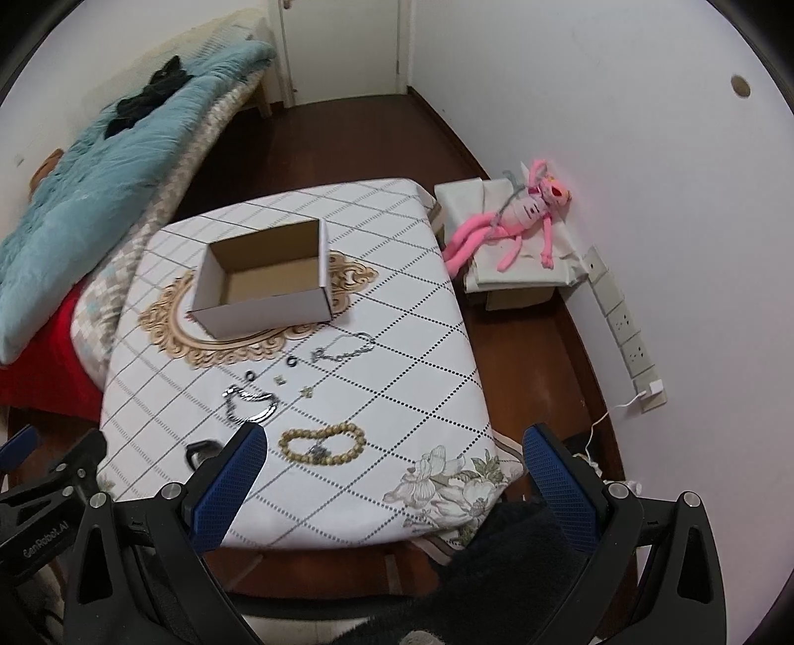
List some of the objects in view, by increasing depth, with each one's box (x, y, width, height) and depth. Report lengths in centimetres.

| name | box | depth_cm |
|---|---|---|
| black ring | [186, 440, 37, 32] | 30.3 |
| gold bead bracelet | [278, 422, 88, 43] | 31.4 |
| silver chain bracelet | [222, 385, 56, 39] | 34.1 |
| white cardboard box | [190, 220, 142, 119] | 41.7 |
| pink plush toy | [442, 160, 129, 117] | 71.0 |

